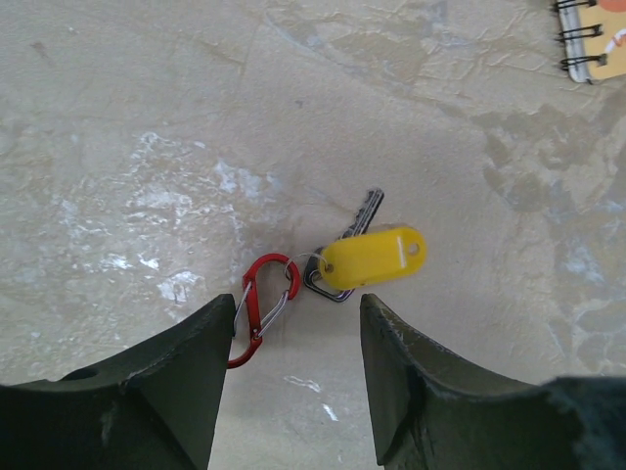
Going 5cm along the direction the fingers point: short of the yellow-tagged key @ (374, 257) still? no
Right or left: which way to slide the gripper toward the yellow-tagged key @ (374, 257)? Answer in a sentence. To line up with the yellow-tagged key @ (374, 257), the gripper must shift right.
